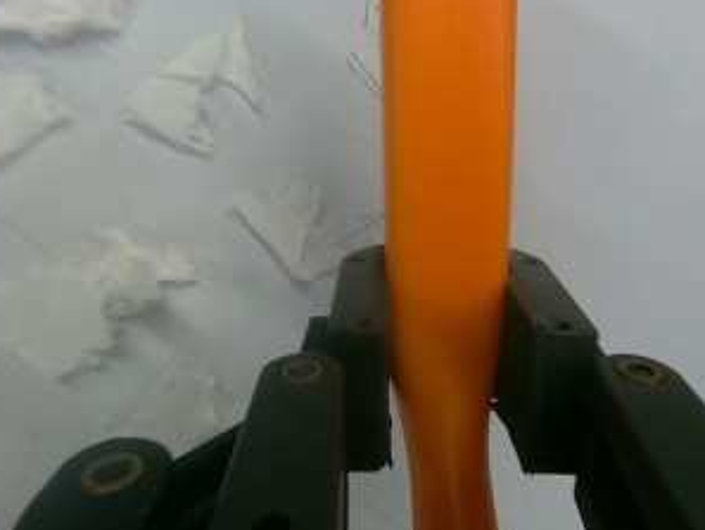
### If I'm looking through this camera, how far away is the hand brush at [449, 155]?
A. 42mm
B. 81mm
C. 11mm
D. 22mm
B

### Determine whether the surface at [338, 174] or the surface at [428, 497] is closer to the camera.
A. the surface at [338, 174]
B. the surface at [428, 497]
B

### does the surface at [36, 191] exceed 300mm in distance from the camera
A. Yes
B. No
B

